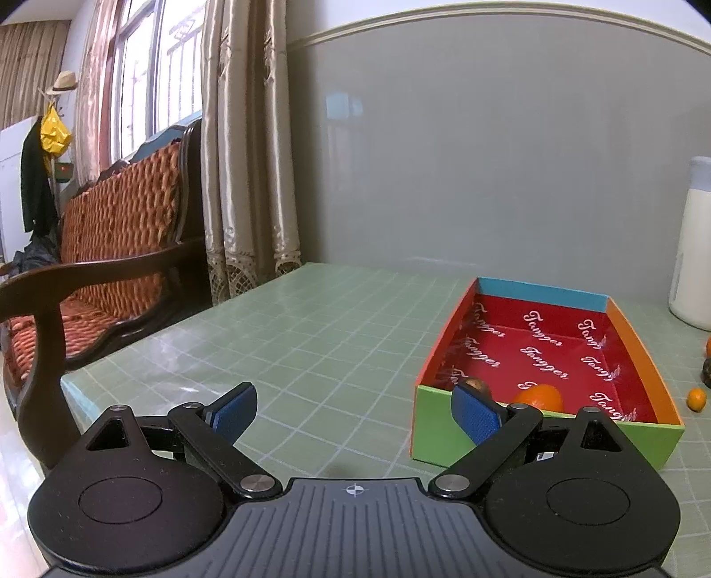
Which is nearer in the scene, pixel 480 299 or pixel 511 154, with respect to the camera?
pixel 480 299

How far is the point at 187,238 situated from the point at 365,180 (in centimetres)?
43.1

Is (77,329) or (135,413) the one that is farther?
(77,329)

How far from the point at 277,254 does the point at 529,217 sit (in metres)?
0.498

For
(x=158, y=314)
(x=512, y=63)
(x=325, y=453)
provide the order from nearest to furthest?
(x=325, y=453), (x=512, y=63), (x=158, y=314)

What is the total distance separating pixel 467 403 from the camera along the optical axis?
4.73 inches

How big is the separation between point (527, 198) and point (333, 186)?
381mm

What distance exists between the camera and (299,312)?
41.6 centimetres

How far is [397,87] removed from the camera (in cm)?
52.3

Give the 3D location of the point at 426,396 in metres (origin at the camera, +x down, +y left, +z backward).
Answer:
(0.046, -0.036, -0.163)

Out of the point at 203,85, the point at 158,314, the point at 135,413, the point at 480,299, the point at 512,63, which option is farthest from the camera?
the point at 158,314

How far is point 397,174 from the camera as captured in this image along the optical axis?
582mm

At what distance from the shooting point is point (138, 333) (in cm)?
61.7

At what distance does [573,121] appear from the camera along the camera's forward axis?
39.4 cm

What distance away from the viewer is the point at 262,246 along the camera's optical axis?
0.678m

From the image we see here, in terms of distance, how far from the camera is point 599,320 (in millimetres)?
291

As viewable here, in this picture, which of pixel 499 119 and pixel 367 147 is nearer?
pixel 499 119

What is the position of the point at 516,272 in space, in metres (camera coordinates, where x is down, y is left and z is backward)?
(-0.061, -0.281, -0.531)

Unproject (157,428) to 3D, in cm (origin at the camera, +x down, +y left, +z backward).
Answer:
(3.5, 5.8, -8.0)

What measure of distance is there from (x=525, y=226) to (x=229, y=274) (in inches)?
22.44

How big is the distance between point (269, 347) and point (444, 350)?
183 mm

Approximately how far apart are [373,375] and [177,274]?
1.993ft

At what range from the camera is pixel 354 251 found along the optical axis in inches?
26.70
